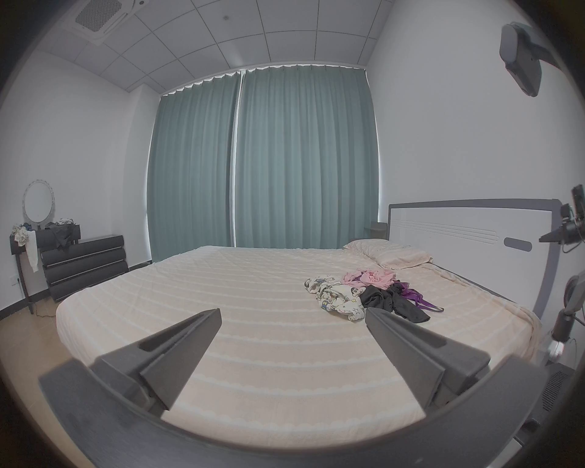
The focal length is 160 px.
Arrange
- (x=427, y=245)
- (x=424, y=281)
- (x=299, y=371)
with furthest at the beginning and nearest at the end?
1. (x=427, y=245)
2. (x=424, y=281)
3. (x=299, y=371)

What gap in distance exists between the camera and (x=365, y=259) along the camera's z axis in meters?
1.086

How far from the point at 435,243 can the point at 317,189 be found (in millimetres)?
1313

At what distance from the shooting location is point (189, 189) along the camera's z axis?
1883mm

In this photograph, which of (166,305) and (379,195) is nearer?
(166,305)

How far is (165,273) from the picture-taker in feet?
2.635

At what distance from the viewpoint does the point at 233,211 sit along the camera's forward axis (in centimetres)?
187.4

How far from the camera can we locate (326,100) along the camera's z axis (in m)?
1.635

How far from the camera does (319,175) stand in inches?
70.03

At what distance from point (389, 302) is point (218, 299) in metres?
0.683

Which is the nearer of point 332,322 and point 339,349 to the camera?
point 339,349

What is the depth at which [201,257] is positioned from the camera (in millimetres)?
1192

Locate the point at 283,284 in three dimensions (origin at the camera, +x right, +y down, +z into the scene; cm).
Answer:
(-3.9, 25.3, 76.7)

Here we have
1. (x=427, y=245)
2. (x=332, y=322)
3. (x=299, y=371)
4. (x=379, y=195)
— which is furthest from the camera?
(x=379, y=195)

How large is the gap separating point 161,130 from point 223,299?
112.84 inches

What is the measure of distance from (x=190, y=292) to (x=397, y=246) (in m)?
1.400

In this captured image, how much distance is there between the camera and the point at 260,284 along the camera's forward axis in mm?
767

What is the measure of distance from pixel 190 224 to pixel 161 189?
2.516ft

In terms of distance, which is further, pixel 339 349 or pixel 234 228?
pixel 234 228

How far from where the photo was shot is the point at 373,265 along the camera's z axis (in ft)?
3.101

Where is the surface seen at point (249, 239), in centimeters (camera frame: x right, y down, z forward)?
(-52.1, 6.9, 192.7)

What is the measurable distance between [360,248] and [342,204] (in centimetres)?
70.0

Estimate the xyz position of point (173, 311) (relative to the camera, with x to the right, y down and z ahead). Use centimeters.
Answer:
(-43.9, 29.1, 46.7)
